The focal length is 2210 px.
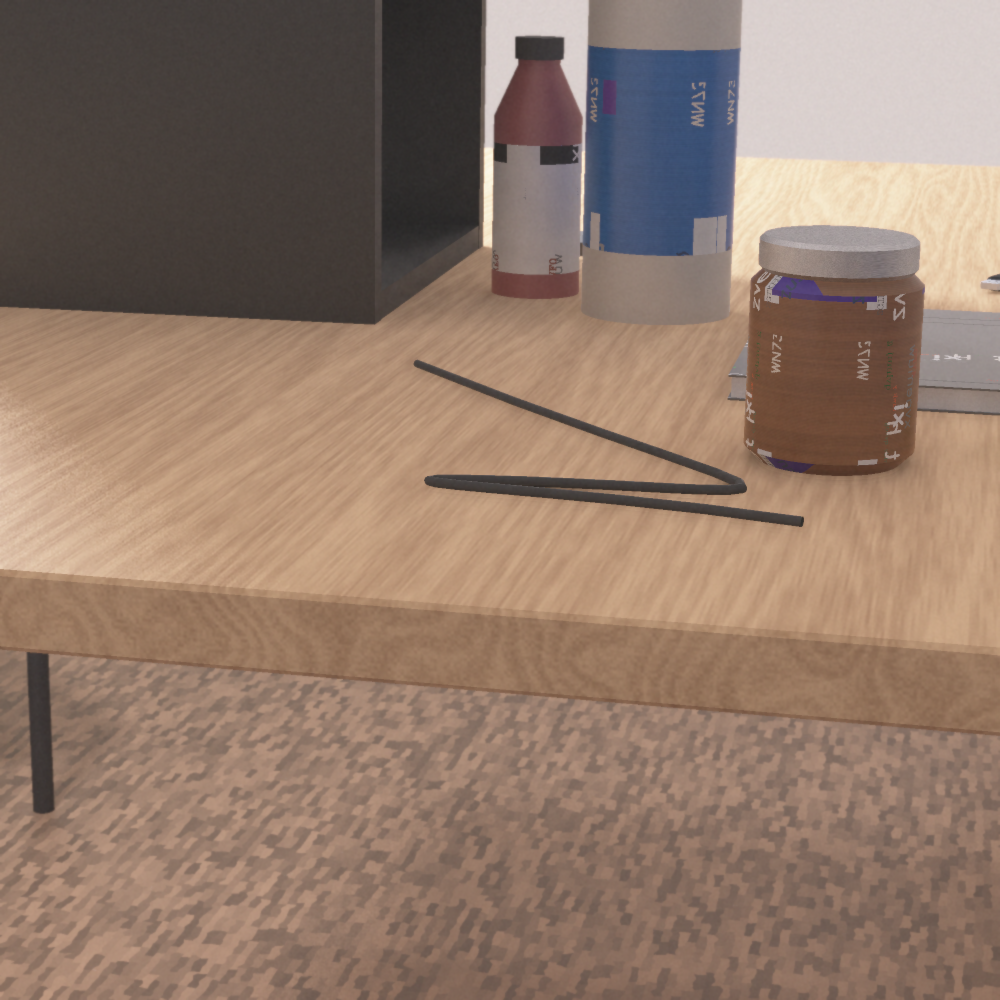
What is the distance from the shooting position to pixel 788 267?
0.91 m

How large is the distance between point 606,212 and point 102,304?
0.30 meters

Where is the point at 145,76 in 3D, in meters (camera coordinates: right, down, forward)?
(-0.200, -0.239, 1.243)

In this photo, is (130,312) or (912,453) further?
(130,312)

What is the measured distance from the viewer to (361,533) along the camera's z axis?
2.716ft

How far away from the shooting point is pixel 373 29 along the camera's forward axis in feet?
3.98

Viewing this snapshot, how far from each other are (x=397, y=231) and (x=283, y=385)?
44.3 centimetres

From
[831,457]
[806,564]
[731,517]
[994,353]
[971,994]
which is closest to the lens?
[806,564]

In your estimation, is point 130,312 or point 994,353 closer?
point 994,353

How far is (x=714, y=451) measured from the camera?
3.166 ft

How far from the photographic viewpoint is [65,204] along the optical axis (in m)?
1.27

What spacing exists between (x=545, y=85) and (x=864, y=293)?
1.543ft

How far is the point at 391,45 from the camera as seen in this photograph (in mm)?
1525

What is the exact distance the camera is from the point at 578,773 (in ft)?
9.96

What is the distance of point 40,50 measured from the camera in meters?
1.25

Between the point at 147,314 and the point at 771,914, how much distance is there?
155.7 centimetres

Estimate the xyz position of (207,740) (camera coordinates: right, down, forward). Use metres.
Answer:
(-0.416, 0.342, 3.138)
